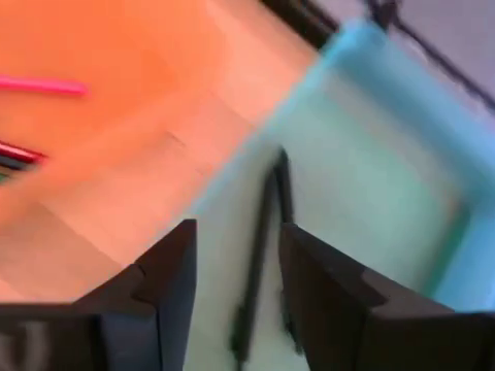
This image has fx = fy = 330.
Input: Tell me whether the orange bin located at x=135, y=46 is above or below the gripper axis in the wrist view, and how far. (in millimeters) Leave out the unit. Use signs: + is down.
Output: -64
Input: The orange bin — left of the gripper or not? Yes or no?
Output: Yes
Input: What's the distance from my viewpoint to the orange bin, in millimeters? Leave out the unit.
Output: 251
